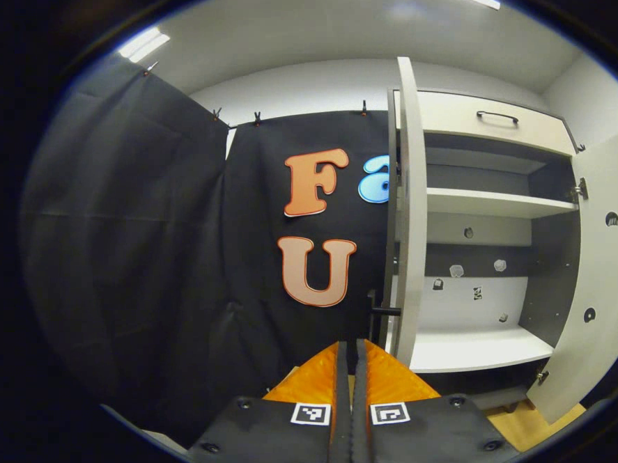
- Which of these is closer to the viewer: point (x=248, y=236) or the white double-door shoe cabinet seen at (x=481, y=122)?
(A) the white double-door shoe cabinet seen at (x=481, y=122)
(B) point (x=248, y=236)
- A
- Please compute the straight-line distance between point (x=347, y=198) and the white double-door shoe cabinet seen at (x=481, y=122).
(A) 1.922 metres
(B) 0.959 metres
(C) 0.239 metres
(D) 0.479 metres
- D
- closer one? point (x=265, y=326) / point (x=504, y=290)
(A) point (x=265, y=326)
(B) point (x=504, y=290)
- B
